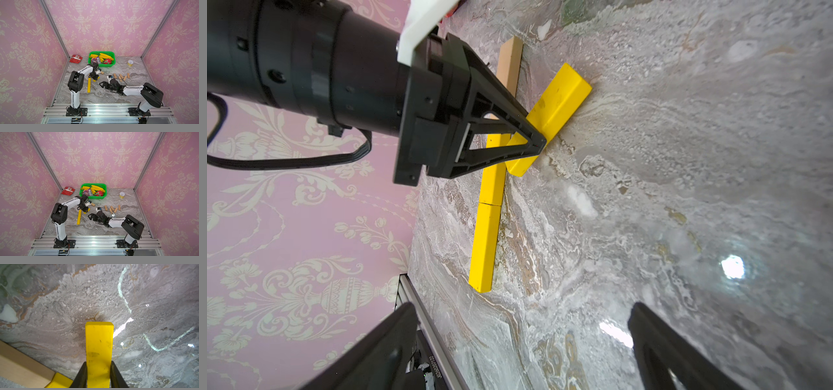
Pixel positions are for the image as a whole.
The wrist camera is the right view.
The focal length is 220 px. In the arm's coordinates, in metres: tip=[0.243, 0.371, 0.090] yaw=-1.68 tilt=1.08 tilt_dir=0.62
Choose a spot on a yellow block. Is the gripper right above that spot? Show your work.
Yellow block: at (486, 242)
Going straight down, the gripper lands at: (614, 295)
Offset right in the image ~ -0.138 m
Offset up in the image ~ 0.034 m
Image right, in the arm's axes = (cos(yaw), sin(yaw)) = (cos(-1.68), sin(-1.68)) = (-0.109, -0.994)
Image up, in the arm's axes = (-sin(yaw), cos(yaw)) = (0.994, -0.109)
Move = offset right * image right + offset up * image up = -0.138 * (-0.109, -0.994) + 0.034 * (0.994, -0.109) = (0.049, 0.133) m
New position = tip + move = (0.243, 0.371) + (0.049, 0.133) = (0.292, 0.504) m
Distance to move = sqrt(0.049**2 + 0.133**2) = 0.142 m
Lined up (within 0.02 m)? 0.142 >= 0.02, so no
